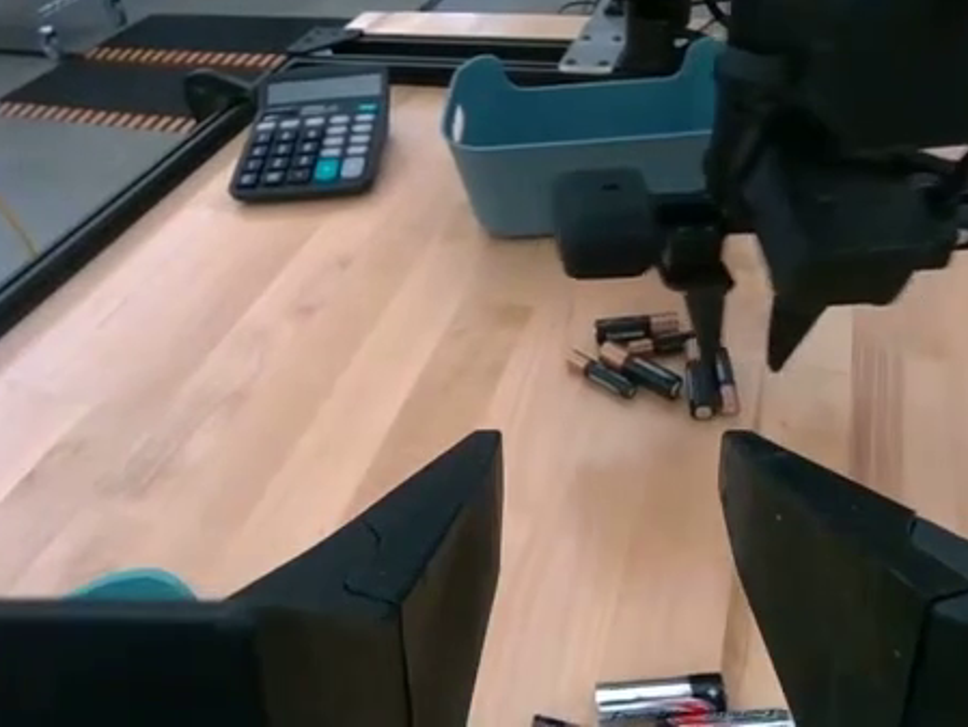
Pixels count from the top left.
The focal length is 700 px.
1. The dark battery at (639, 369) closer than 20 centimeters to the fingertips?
no
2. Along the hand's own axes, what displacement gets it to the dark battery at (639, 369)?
right 3.9 centimeters, down 8.8 centimeters and forward 26.0 centimeters
